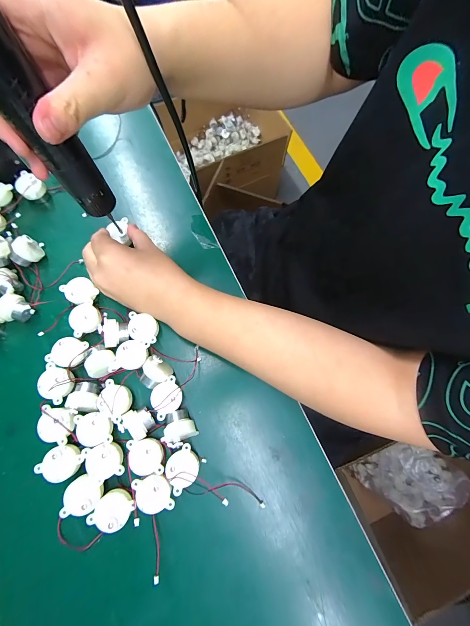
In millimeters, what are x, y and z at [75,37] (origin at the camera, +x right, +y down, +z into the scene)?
(-103, -177, 172)

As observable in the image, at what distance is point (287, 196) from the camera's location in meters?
1.173

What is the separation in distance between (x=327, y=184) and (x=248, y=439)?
0.340 metres

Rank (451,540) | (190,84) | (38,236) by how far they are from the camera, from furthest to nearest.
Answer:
(451,540) > (38,236) > (190,84)

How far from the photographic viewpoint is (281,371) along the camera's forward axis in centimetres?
26.7

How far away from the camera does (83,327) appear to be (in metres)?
0.302

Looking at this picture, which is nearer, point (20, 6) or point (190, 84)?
point (20, 6)

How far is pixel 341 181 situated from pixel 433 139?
11.6cm

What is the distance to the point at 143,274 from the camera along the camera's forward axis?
0.894 ft

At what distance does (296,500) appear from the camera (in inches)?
11.11

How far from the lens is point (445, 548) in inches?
24.80

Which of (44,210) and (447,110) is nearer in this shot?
(447,110)

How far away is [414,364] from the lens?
0.242 meters

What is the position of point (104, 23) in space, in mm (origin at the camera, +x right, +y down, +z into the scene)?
(-87, -192, 178)

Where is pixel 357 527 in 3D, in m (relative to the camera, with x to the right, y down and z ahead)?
(0.130, 0.227, 0.283)

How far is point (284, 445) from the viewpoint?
300 millimetres

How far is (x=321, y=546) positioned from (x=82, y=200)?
411 millimetres

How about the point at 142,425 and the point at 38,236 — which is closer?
the point at 142,425

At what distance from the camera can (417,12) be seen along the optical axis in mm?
202

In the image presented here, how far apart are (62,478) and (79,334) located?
5.60 inches

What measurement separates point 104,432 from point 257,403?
16.4 cm

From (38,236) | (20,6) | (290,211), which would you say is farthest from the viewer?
(290,211)

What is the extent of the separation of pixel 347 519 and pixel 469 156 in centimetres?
34.6
